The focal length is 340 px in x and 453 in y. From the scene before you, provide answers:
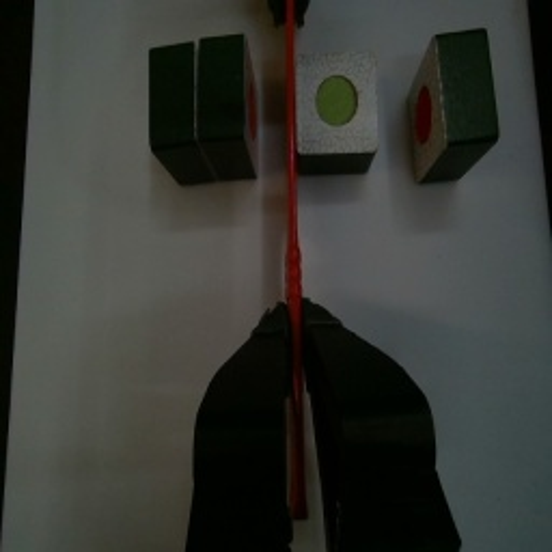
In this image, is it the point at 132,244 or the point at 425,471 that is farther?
the point at 132,244

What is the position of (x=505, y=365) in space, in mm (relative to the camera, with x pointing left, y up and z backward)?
(-106, -31, -156)

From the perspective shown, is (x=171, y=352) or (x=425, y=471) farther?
(x=171, y=352)

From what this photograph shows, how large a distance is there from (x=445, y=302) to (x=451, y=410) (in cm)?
3.8

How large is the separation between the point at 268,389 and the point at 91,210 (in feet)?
0.485

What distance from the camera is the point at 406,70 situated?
17.4 centimetres

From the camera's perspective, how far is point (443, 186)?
0.166 m

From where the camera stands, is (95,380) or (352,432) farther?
(95,380)

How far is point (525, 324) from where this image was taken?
0.157 meters

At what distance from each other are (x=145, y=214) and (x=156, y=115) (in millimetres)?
53

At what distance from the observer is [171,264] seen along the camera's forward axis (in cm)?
17.4

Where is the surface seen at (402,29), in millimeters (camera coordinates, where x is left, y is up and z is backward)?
(-65, 98, -176)

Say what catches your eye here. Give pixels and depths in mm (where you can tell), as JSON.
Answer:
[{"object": "flat block", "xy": [337, 108], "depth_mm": 147}, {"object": "blade", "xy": [292, 184]}]

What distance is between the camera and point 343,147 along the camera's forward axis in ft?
0.475

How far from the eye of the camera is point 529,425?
0.500 ft

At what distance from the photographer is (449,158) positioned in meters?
0.141

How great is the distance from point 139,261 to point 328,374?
0.416 ft

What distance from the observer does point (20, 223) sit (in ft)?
0.598
